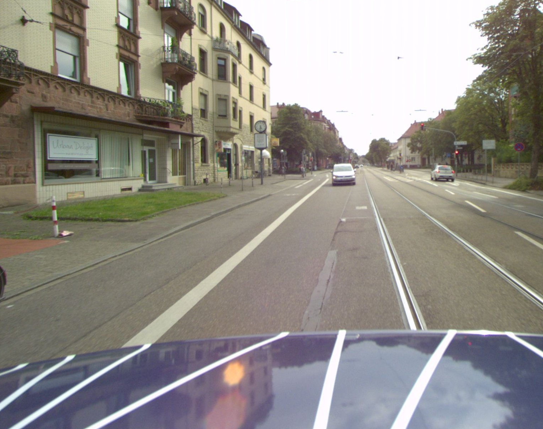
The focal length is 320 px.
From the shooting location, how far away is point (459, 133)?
40.7 meters

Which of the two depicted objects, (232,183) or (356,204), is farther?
(232,183)

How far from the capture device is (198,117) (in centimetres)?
2533

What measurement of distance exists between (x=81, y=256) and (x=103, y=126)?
37.9 feet

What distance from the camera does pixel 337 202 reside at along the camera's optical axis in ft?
46.2

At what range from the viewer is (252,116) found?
37.3 meters

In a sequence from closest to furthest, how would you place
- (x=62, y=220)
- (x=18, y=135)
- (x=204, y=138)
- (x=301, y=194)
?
(x=62, y=220) → (x=18, y=135) → (x=301, y=194) → (x=204, y=138)

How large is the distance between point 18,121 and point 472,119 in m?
45.9

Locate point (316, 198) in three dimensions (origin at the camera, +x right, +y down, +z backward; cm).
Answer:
(239, -84, -1663)

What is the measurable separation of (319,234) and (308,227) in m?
1.03

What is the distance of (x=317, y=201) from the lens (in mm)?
14936

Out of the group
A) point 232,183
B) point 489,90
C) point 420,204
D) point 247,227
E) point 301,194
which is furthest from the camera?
point 489,90

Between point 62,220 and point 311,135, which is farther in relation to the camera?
point 311,135

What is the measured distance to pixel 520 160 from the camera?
24.4 meters

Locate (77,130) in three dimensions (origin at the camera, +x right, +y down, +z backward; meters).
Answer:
(-8.24, -3.80, -16.17)

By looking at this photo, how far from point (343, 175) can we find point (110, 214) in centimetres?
1631

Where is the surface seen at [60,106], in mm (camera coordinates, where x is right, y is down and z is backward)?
(-8247, -4496, -14879)

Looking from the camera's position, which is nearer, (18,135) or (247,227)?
(247,227)

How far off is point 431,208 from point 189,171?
59.3 ft

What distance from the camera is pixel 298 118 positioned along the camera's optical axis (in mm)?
59566

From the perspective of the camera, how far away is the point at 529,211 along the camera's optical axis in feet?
32.1

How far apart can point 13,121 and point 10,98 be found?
1.19 metres

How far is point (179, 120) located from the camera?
70.6ft
